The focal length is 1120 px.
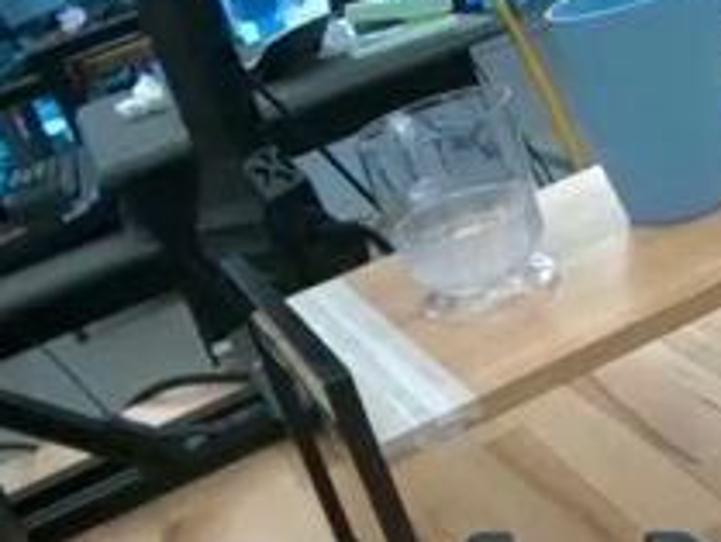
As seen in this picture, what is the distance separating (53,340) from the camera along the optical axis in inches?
45.90

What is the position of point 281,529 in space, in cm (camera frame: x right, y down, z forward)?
(-4.7, 15.9, 68.4)

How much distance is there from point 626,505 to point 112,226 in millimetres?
747

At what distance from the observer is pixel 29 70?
3.361m

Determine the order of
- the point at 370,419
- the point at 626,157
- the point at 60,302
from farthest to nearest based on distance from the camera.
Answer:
the point at 60,302 → the point at 626,157 → the point at 370,419

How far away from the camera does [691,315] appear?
0.445 metres

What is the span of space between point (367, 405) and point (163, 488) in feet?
1.243

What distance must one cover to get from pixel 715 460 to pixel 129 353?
0.663m

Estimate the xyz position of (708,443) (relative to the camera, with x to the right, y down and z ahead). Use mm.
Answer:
(195, 96, 601)

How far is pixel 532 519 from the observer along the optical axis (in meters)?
0.597

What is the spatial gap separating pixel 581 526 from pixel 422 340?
0.159 m

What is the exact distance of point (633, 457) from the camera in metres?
0.618

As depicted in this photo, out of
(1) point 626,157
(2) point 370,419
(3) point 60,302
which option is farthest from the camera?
(3) point 60,302

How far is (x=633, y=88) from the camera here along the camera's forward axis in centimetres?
48.8

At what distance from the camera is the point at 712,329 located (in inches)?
28.59

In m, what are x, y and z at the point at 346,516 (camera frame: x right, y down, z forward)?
(-0.007, 0.149, 0.673)

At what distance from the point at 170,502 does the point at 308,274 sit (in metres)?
0.182

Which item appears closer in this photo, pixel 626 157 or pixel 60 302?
pixel 626 157

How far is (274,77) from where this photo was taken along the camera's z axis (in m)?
1.248

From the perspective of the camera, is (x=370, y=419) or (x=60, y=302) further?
(x=60, y=302)

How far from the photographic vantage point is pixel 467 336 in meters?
0.479

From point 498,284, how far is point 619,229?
0.078m
